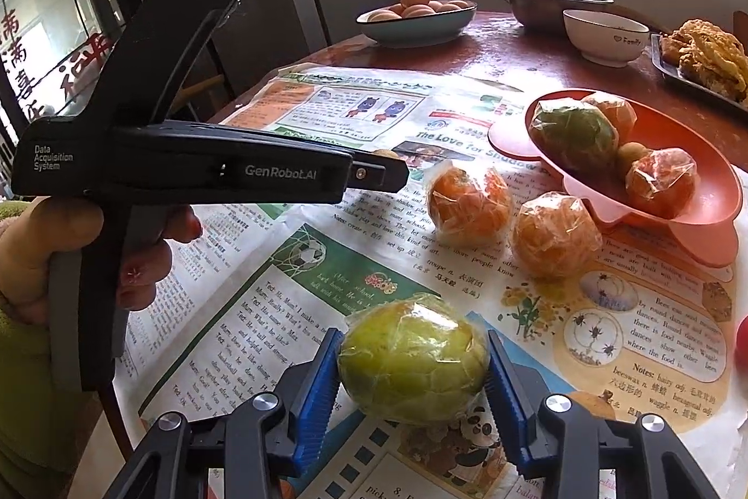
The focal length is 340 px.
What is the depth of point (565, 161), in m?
0.168
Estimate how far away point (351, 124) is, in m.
0.273
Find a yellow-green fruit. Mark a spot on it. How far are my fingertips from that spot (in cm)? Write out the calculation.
Where the fingertips would meet: pixel (414, 348), depth ≈ 12.9 cm
Yellow-green fruit: pixel (413, 362), depth ≈ 9.0 cm
Forward = object depth − fingertip depth = 9.0 − 12.9 = -3.9 cm
Right of the fingertips ≈ 0.0 cm
Down from the fingertips ≈ -0.7 cm
Distance = √(forward² + right² + down²) = √((-3.9)² + 0.0² + (-0.7)²) = 4.0 cm
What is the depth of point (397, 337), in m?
0.096
